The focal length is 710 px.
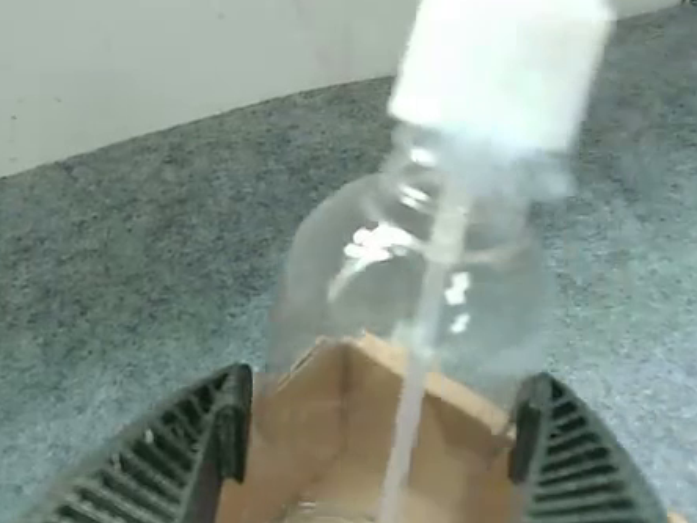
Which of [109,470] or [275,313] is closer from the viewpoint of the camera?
[109,470]

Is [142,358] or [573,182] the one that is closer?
[142,358]

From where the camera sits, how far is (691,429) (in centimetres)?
19.0

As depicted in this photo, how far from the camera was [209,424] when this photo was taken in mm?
110

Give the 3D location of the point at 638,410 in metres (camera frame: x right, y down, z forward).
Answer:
(0.077, 0.040, 0.195)

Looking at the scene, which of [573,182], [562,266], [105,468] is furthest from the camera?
[573,182]

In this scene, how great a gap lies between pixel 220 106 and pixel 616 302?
175mm

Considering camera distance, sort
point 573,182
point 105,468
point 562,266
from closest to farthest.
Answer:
point 105,468
point 562,266
point 573,182

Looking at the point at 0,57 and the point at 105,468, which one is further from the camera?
the point at 0,57

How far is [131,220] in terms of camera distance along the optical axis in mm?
255

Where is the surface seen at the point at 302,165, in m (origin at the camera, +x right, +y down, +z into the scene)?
(-0.018, -0.038, 0.276)

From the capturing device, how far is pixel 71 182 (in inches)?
10.66

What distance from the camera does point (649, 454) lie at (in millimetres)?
186

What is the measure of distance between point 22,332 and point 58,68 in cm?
10.2

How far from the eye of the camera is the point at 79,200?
26.3cm

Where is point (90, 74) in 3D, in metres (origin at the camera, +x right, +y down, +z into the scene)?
(-0.099, -0.071, 0.265)

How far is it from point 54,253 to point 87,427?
0.076 m

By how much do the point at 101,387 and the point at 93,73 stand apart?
4.98 inches

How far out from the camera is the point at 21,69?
25.3 centimetres

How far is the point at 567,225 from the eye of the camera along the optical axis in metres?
0.246

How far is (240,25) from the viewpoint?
0.276 m

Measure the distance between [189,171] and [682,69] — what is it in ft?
0.698

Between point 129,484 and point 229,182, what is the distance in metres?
0.185
